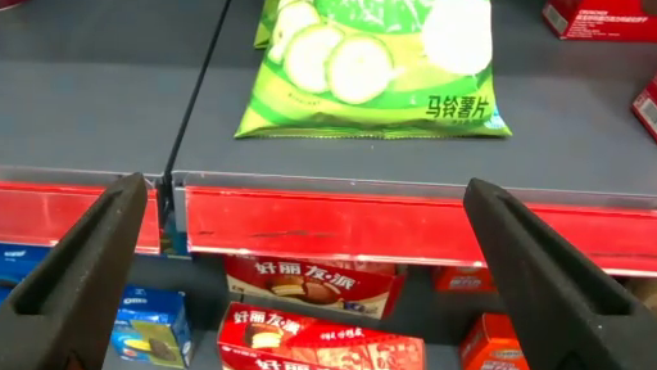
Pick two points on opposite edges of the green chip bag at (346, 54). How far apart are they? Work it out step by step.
Actual size ≈ 13.2 cm
Edge pixels: (266, 54), (490, 54)
Size in pixels = 490 − 266 = 224 px
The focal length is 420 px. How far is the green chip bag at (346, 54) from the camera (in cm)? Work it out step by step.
Distance from the camera = focal length × actual size / size in pixels = 420 × 13.2 / 224 = 24.8 cm
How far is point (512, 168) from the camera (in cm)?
25.6
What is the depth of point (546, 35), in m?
0.369
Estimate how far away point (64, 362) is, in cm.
7.2
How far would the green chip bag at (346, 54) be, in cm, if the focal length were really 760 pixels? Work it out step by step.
Distance from the camera = focal length × actual size / size in pixels = 760 × 13.2 / 224 = 44.8 cm
